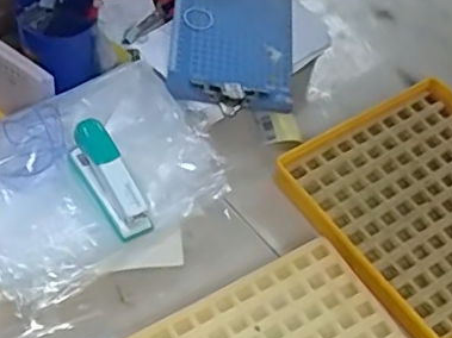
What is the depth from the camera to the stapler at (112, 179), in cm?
66.6
